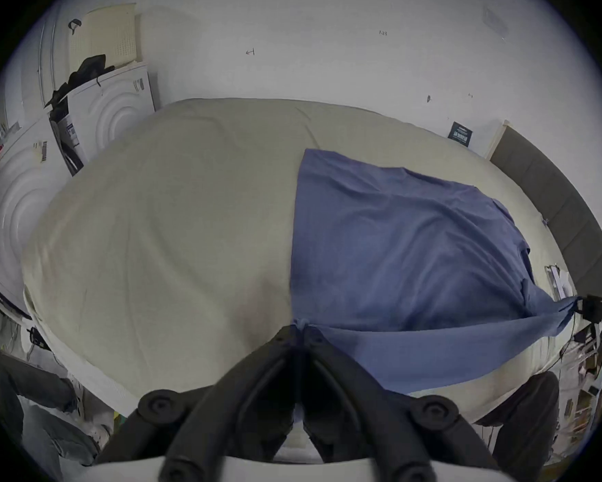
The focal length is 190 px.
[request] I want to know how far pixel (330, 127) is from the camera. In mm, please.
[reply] Approx. 525 millimeters
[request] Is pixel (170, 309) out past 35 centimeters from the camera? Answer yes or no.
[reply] No
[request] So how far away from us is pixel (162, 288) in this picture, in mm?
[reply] Approx. 186 millimeters
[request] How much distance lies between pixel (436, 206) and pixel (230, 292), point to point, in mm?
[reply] Approx. 360 millimeters
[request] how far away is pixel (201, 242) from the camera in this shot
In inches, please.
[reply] Approx. 9.1 inches
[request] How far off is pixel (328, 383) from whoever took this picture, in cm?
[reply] Approx. 6.2 centimeters
